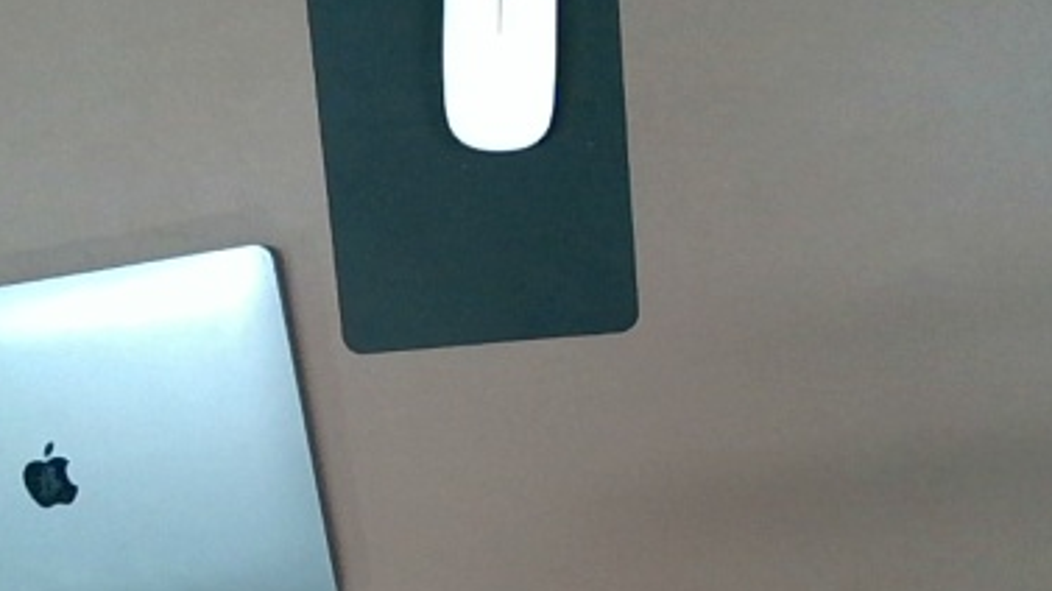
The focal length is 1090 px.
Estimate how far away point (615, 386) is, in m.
0.61
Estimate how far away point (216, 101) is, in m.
0.58
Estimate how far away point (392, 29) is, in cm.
57.4
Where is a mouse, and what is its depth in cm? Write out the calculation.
Location: (498, 59)
Edge pixels: (445, 34), (554, 38)
Size in the image = √((554 − 445)² + (38 − 34)²) = 109 px
Real size ≈ 5.6 cm
Depth = focal length × real size / size in the image = 1090 × 5.6 / 109 = 56.0 cm
